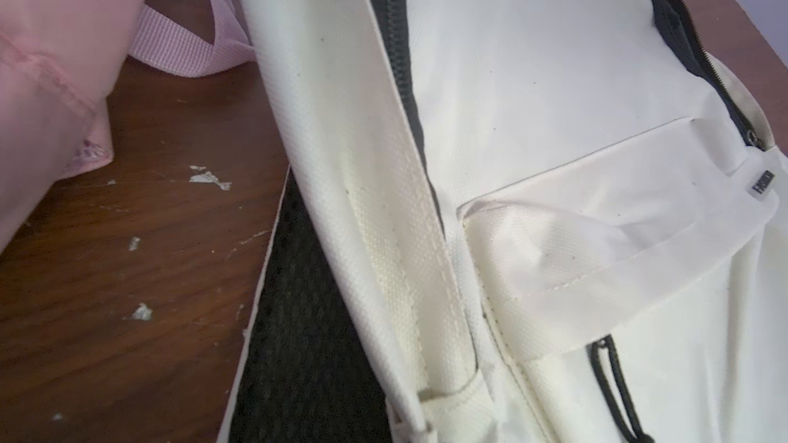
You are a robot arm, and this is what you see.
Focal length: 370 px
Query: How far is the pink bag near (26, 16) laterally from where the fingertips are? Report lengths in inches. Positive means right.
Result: -4.0
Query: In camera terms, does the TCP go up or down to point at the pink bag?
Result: up
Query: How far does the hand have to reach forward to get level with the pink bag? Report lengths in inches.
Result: 1.8
